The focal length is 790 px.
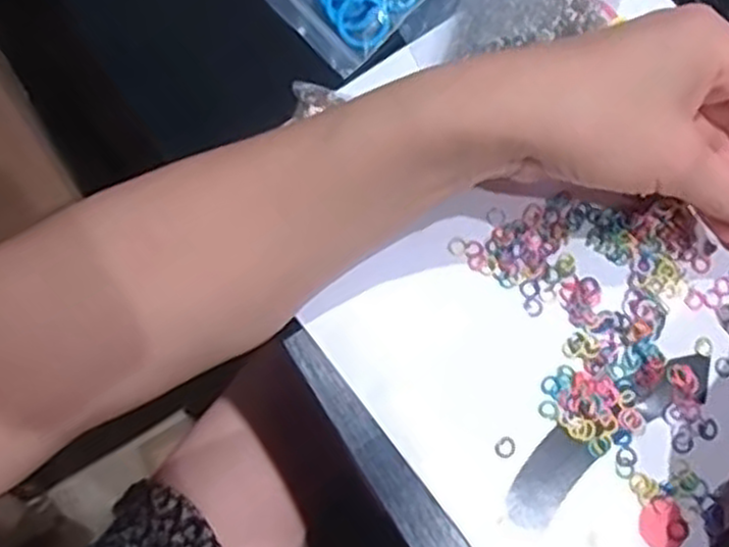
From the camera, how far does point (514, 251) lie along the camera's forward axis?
1.105 feet

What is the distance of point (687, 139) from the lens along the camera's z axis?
0.265m

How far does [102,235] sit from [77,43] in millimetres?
869

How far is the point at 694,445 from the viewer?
1.026ft

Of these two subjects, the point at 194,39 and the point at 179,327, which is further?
the point at 194,39

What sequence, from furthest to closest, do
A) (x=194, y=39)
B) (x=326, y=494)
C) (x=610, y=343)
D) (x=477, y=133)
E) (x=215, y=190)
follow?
(x=194, y=39) → (x=326, y=494) → (x=610, y=343) → (x=215, y=190) → (x=477, y=133)

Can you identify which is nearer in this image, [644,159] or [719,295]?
[644,159]

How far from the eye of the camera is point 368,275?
33.8 cm

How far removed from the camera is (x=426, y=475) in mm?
319

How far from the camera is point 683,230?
0.334 meters

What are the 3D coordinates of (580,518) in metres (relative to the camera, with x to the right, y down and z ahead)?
(0.085, 0.095, 0.308)

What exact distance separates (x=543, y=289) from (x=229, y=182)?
13.8 centimetres

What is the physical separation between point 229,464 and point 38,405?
0.292 meters

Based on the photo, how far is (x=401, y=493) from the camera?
0.313 meters

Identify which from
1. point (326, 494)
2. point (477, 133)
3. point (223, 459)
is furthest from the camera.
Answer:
point (326, 494)

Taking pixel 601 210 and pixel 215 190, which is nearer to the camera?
pixel 215 190

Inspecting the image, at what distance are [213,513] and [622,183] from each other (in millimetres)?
405

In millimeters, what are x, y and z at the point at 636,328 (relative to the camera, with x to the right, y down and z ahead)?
(116, 23, 325)

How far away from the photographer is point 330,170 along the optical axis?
0.905ft

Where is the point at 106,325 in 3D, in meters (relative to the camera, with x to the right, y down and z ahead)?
(-0.090, 0.017, 0.299)

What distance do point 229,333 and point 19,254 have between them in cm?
8.0

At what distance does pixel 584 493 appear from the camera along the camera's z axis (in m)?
0.310

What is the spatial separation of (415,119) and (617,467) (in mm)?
162
